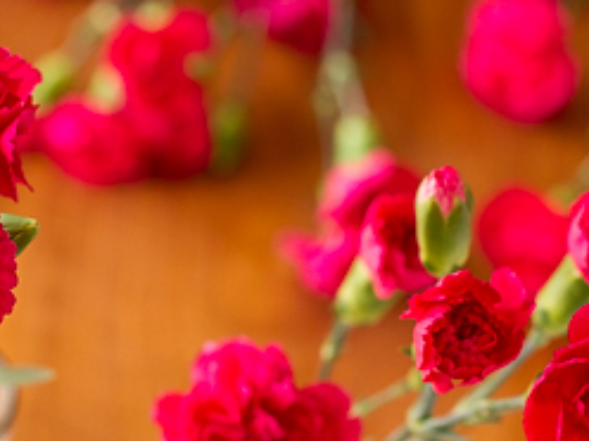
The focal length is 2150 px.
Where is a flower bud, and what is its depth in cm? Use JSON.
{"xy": [445, 221], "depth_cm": 54.0}
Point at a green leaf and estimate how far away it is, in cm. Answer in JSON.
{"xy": [8, 378], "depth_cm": 64.8}
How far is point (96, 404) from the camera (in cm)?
87.4
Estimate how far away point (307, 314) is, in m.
0.906
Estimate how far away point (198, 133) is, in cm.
92.7
